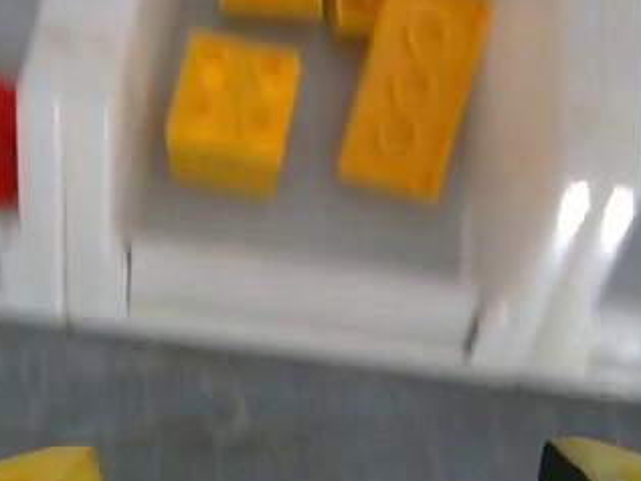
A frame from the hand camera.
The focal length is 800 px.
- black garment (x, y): Can't see any black garment.
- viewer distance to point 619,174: 182 mm.
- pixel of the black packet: No black packet in view.
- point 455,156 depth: 259 mm.
